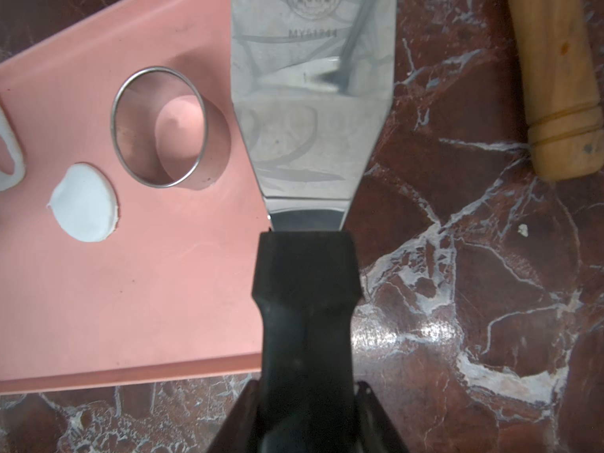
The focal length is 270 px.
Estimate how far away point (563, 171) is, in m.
0.136
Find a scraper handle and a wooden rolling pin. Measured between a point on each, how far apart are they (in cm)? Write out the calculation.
Scraper handle: pixel (307, 422), depth ≈ 6.9 cm
Wooden rolling pin: pixel (563, 112), depth ≈ 13.3 cm
Offset in the image plane ≈ 16.4 cm
Depth offset = 13.3 - 6.9 = 6.4 cm
Total distance = √(offset in the image plane² + depth offset²) = √(16.4² + 6.4²) = 17.6 cm
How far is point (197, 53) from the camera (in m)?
0.196
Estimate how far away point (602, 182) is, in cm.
15.4
